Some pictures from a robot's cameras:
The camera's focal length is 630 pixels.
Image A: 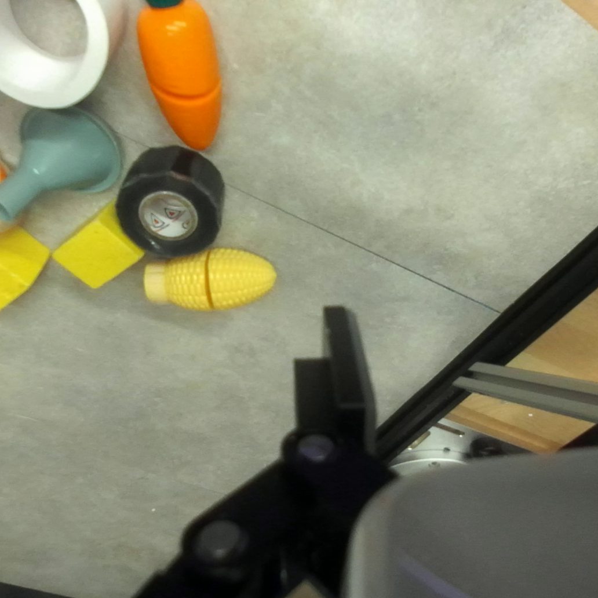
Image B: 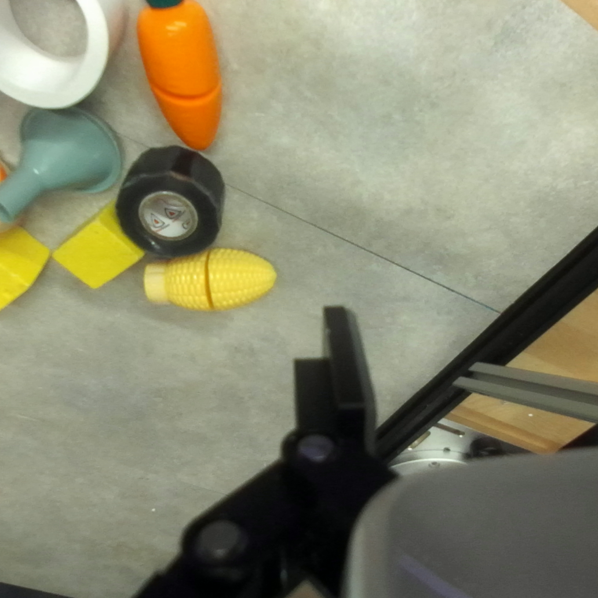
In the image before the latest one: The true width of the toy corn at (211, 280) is 0.037 m.
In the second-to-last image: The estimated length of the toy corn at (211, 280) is 0.081 m.
